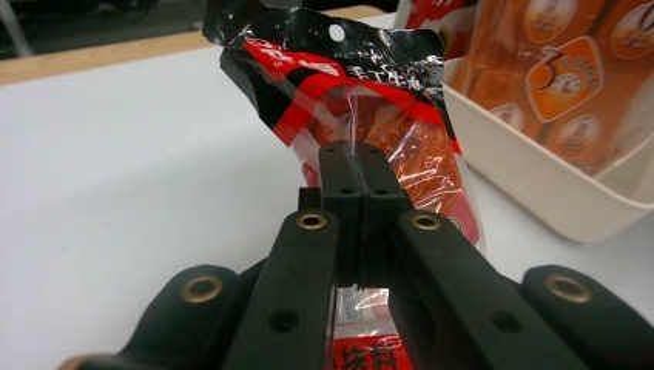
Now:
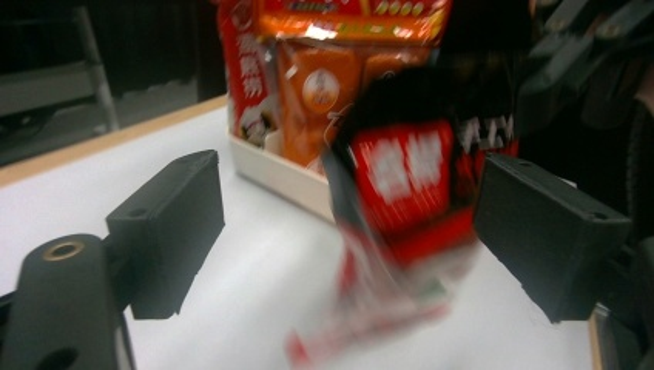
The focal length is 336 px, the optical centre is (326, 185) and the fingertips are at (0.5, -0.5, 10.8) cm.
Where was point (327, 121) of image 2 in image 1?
[538, 56]
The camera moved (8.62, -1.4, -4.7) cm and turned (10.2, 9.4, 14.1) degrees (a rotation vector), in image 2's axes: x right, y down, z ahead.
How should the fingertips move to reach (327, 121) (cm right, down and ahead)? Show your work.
Match in image 1: (538, 56)
Lens distortion: small
Corrected for the turn = (538, 56) rotated by (-10.2, -9.4, -14.1) degrees = (433, 93)
Shift in x = 433 - 327 = 106 px
Pixels from centre = 433 - 326 = 107 px
Depth = (focal length * move right - pixels from centre * move ahead) / shift = (336 * 8.62 - 107 * (-4.7)) / 106 = (2896.32 - (-502.9)) / 106 = 3399.22 / 106 = 32.1 cm
Right of the camera = (x - centre x) * depth / focal length = (327 - 326) * 32.1 / 336 = 0.1 cm
Down from the camera = (y - centre y) * depth / focal length = (121 - 185) * 32.1 / 336 = -6.1 cm
From the fingertips = (right, down, depth) - fingertips = (0.1, -6.1, 32.1) - (0.5, -0.5, 10.8) = (-0.4, -5.6, 21.3) cm
Would closing now pinch that exact spot? no
